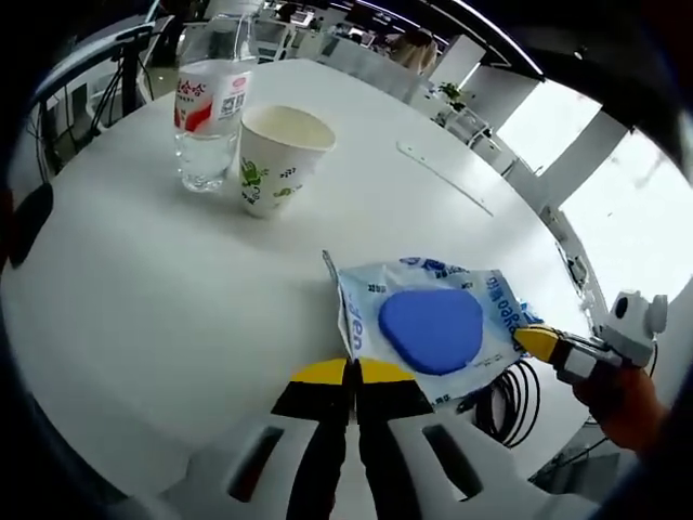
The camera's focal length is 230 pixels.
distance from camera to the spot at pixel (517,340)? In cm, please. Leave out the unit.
17.2

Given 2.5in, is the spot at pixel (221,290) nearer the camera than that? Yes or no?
No.

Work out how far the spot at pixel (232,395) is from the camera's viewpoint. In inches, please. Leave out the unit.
4.2

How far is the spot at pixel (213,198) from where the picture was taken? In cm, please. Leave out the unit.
17.3

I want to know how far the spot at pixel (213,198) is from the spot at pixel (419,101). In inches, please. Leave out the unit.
128.8

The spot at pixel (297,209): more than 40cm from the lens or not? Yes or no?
No.

